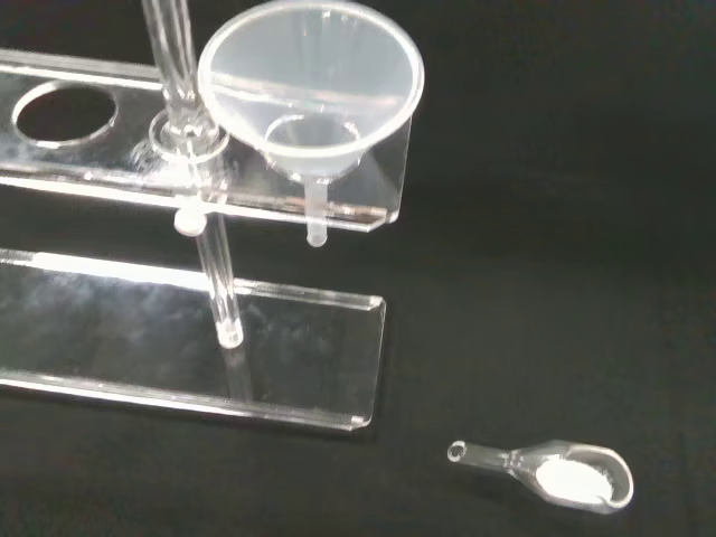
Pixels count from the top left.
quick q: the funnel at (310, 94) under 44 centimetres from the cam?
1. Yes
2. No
1

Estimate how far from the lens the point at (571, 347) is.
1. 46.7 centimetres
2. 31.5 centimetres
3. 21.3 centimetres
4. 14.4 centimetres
1

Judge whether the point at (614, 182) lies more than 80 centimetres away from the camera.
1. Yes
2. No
2

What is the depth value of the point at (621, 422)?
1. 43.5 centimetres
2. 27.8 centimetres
1

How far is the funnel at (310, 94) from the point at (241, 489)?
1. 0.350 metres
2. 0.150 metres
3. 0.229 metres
3

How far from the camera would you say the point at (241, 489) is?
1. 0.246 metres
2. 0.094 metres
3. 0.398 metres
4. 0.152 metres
3

